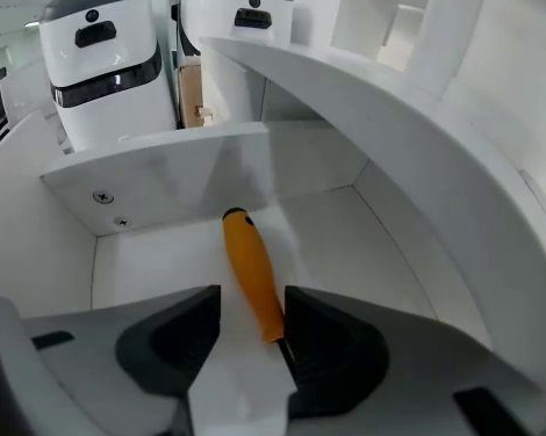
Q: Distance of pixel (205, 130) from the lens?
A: roughly 9.7 cm
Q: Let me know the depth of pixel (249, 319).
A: roughly 12.3 cm
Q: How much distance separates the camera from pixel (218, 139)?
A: roughly 9.9 cm
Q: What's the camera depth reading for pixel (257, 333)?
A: roughly 11.9 cm
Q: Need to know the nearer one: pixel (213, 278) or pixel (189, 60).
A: pixel (213, 278)
